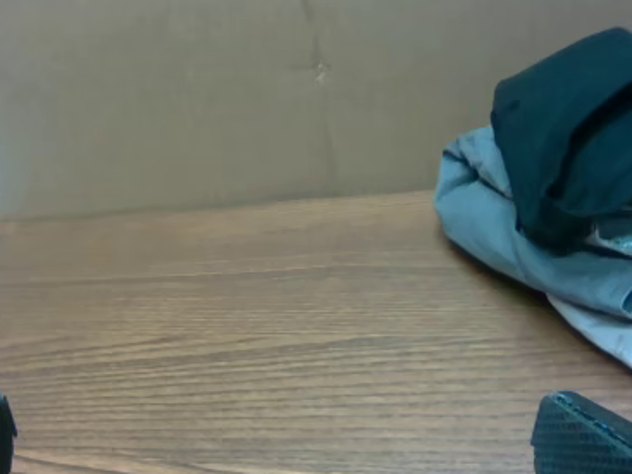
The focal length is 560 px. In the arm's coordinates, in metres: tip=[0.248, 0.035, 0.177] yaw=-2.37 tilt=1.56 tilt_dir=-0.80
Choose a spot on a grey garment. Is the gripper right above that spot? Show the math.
Grey garment: at (608, 283)
Spot straight below the gripper: below the image
Gap right in the image ≈ 0.172 m
Gap up in the image ≈ 0.203 m
Image right, in the arm's axes = (cos(yaw), sin(yaw)) = (cos(-2.37), sin(-2.37)) = (-0.717, -0.697)
Image up, in the arm's axes = (-sin(yaw), cos(yaw)) = (0.697, -0.717)
Move = gap right × image right + gap up × image up = 0.172 × (-0.717, -0.697) + 0.203 × (0.697, -0.717) = (0.018, -0.265) m
Goal = tip + move = (0.248, 0.035) + (0.018, -0.265) = (0.266, -0.230) m
Distance to move = √(0.018² + (-0.265)²) = 0.266 m
Lined up (within 0.02 m)? 0.266 ≥ 0.02, so no
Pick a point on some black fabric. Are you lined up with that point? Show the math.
Black fabric: at (615, 131)
Spot straight below the gripper: below the image
Gap right in the image ≈ 0.193 m
Gap up in the image ≈ 0.245 m
Image right, in the arm's axes = (cos(yaw), sin(yaw)) = (cos(-2.37), sin(-2.37)) = (-0.717, -0.697)
Image up, in the arm's axes = (-sin(yaw), cos(yaw)) = (0.697, -0.717)
Move = gap right × image right + gap up × image up = 0.193 × (-0.717, -0.697) + 0.245 × (0.697, -0.717) = (0.032, -0.310) m
Goal = tip + move = (0.248, 0.035) + (0.032, -0.310) = (0.280, -0.275) m
Distance to move = √(0.032² + (-0.310)²) = 0.312 m
Lined up (within 0.02 m)? 0.312 ≥ 0.02, so no
